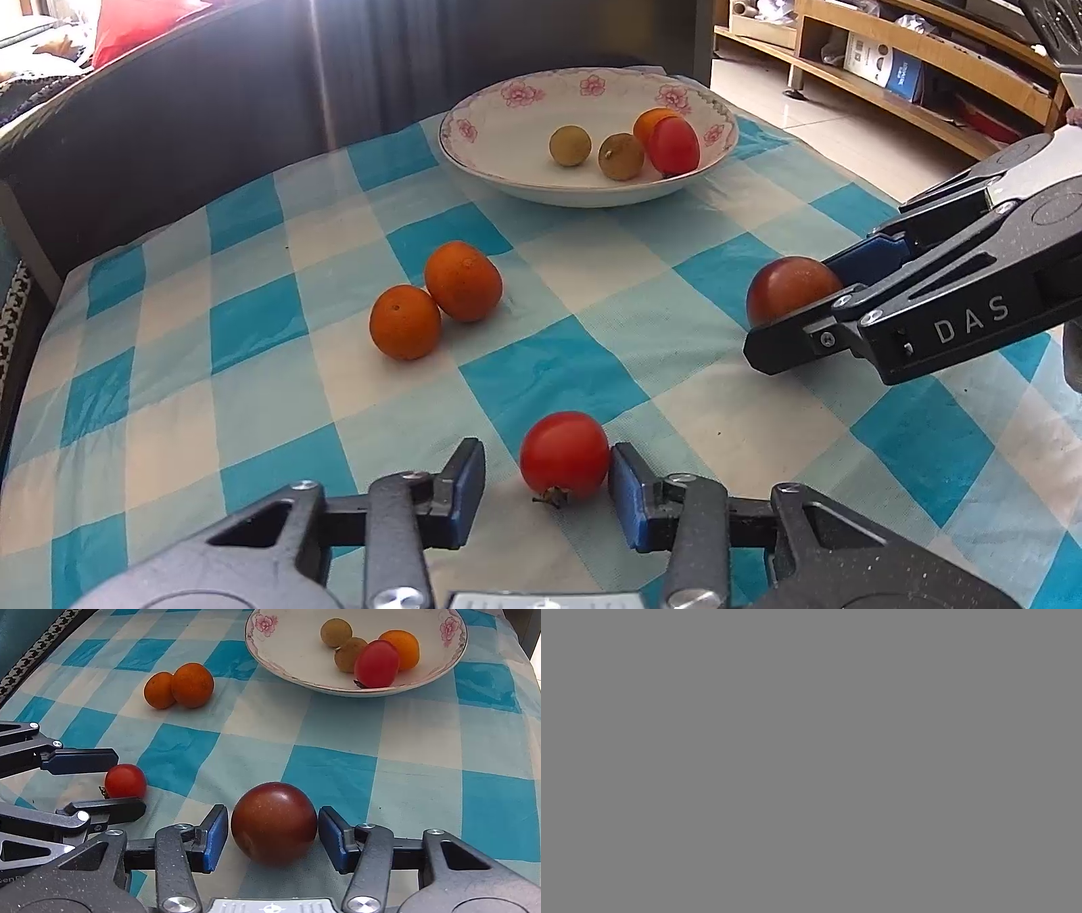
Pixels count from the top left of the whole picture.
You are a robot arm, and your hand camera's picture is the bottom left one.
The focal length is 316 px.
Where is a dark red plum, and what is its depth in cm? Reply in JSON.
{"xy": [274, 828], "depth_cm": 12.1}
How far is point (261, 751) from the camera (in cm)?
20.6
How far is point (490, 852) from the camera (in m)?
0.131
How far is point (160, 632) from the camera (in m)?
0.338
